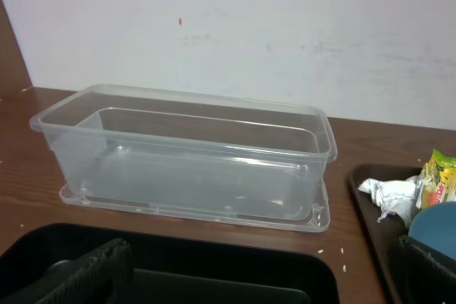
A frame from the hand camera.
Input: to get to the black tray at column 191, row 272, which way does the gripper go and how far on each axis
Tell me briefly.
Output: Estimate: 0.063 meters left, 0.142 meters down and 0.113 meters forward.
